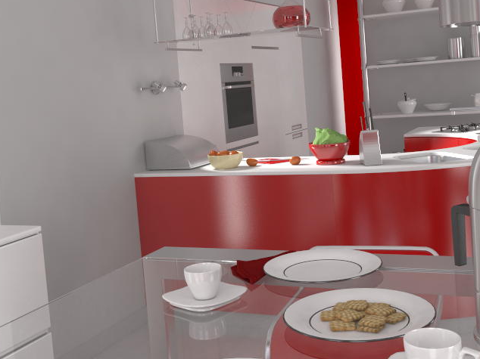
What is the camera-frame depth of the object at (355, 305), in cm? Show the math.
Opposite edges: (345, 305), (368, 305)
True span parallel to the image plane ≈ 3.5 cm
Apparent span = 368 − 345 = 23 px
Focal length ≈ 670 px
Distance from the camera = focal length × true span / apparent span = 670 × 3.5 / 23 = 102.0 cm
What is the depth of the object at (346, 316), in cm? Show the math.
Opposite edges: (334, 315), (364, 315)
True span parallel to the image plane ≈ 4.4 cm
Apparent span = 364 − 334 = 30 px
Distance from the camera = focal length × true span / apparent span = 670 × 4.4 / 30 = 98.3 cm
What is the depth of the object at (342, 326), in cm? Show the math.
Opposite edges: (329, 326), (356, 324)
True span parallel to the image plane ≈ 3.7 cm
Apparent span = √((356 − 329)² + (326 − 324)²) = 27 px
Distance from the camera = focal length × true span / apparent span = 670 × 3.7 / 27 = 91.8 cm
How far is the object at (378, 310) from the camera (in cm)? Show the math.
Opposite edges: (367, 307), (395, 311)
True span parallel to the image plane ≈ 4.2 cm
Apparent span = √((395 − 367)² + (311 − 307)²) = 28 px
Distance from the camera = focal length × true span / apparent span = 670 × 4.2 / 28 = 100.5 cm
